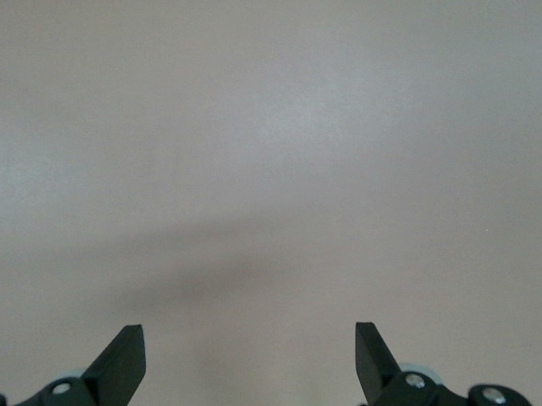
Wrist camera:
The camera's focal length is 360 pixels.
- Say the depth of the spot at <461, 140>.
(A) 14.4 in
(B) 8.4 in
(C) 24.8 in
(D) 4.9 in
- (C)
- What's the spatial distance between the spot at <461, 140> and the spot at <150, 233>?
(A) 2.6 in
(B) 23.0 in
(C) 11.1 in
(D) 5.3 in
- (B)
- Say the depth of the spot at <283, 156>.
(A) 118.9 in
(B) 11.4 in
(C) 24.9 in
(D) 54.4 in
- (C)
- Is the spot at <150, 233> less than 30 in out from the lens?
(A) No
(B) Yes
- (B)
- How far back from the lens is the spot at <465, 313>?
(A) 127.0 in
(B) 26.3 in
(C) 279.3 in
(D) 57.8 in
- (B)
- Distance of the spot at <283, 156> relative to the spot at <465, 313>?
(A) 17.9 in
(B) 35.1 in
- (A)
